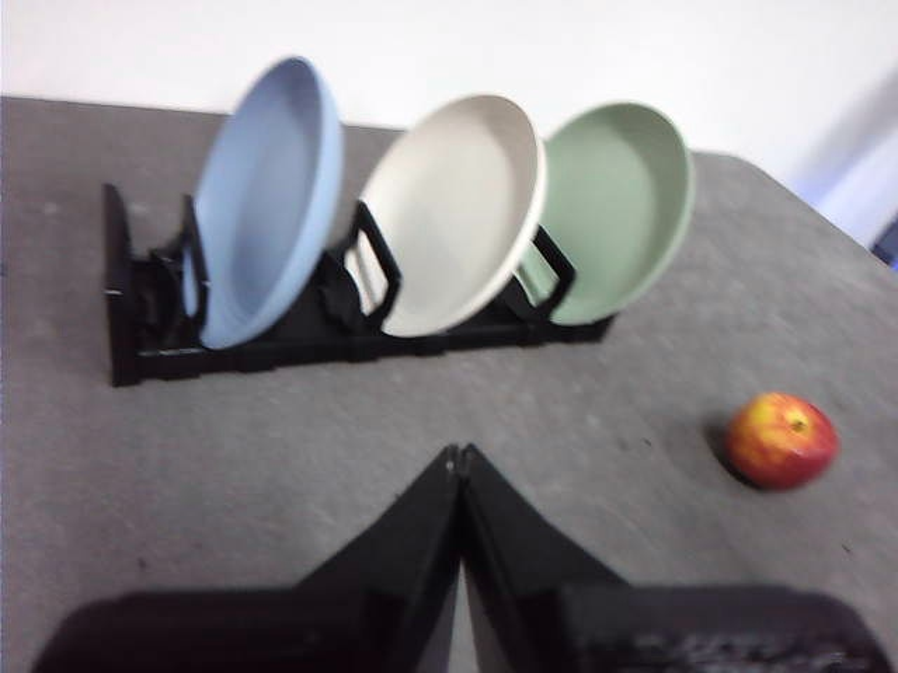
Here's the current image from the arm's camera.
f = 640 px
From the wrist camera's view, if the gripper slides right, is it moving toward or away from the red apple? toward
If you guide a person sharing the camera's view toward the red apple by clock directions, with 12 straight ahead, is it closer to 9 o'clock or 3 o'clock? 3 o'clock
